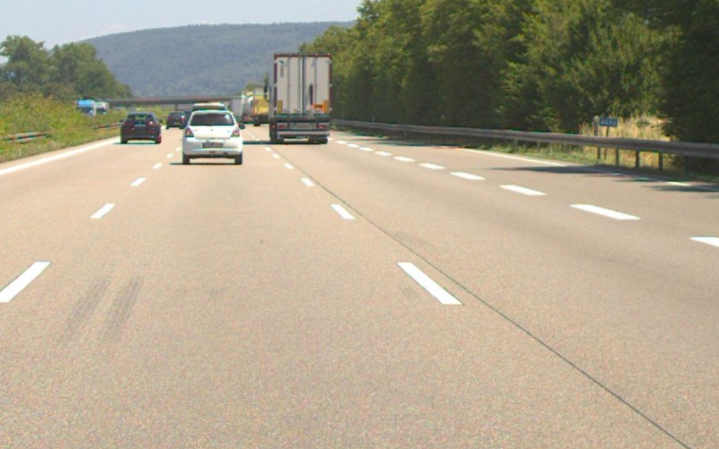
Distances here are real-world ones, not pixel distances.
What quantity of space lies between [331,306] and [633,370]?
554cm

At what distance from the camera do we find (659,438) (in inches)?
540

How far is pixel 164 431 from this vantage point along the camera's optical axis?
45.2ft

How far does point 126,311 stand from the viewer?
2180cm

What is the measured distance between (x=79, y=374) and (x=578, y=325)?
4914mm

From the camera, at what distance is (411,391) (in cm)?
1577

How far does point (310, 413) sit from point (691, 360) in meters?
4.14

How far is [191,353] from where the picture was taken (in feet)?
59.0

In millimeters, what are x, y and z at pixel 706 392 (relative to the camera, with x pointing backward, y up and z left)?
(-15878, -903, -1877)

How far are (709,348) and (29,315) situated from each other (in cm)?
511

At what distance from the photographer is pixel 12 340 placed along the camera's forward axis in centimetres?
1902

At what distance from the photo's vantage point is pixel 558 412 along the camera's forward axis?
1474 cm

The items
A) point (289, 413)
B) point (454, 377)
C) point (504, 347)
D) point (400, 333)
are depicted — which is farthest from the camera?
point (400, 333)

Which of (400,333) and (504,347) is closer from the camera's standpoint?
(504,347)

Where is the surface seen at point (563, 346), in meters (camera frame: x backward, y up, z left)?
(-18.69, -0.78, -1.30)

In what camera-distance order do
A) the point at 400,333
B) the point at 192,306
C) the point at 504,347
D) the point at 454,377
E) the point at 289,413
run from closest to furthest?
the point at 289,413
the point at 454,377
the point at 504,347
the point at 400,333
the point at 192,306

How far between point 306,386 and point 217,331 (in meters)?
3.94

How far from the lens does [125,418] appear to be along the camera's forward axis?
14396mm

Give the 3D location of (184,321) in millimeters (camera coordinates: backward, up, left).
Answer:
(-20810, -691, 1251)

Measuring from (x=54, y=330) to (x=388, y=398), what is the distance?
4910 millimetres

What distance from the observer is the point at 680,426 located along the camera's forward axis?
14080mm

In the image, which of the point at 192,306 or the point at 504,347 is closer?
the point at 504,347
